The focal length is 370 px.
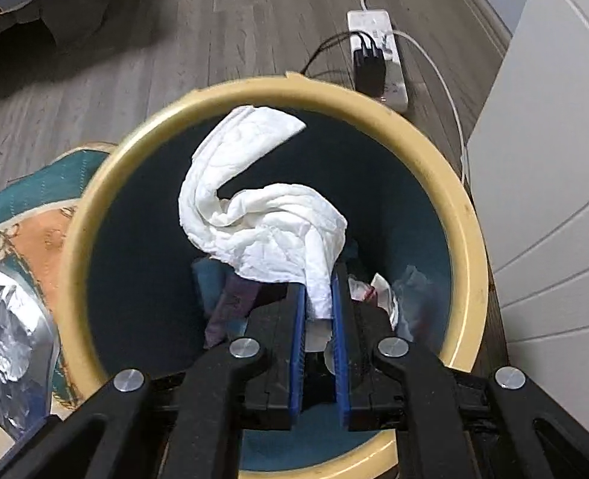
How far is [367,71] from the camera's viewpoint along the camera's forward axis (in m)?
0.456

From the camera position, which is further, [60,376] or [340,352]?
[60,376]

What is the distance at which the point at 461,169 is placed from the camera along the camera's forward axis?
18.81 inches

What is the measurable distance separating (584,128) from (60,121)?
0.835 m

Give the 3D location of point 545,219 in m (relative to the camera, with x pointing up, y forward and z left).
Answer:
(0.011, 0.276, -0.223)

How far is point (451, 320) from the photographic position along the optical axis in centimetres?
18.1

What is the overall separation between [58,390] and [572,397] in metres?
0.413

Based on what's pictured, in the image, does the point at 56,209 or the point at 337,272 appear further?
the point at 56,209

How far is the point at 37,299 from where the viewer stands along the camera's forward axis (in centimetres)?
23.5

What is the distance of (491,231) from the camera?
1.330 feet

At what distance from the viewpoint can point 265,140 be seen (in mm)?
133

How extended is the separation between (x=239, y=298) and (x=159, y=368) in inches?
3.84

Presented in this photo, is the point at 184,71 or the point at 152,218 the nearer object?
the point at 152,218

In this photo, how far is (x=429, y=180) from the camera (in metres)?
0.200

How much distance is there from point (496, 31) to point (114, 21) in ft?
2.762

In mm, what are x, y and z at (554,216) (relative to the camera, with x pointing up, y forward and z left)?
(12, 260, -221)

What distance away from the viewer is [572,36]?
0.573 feet
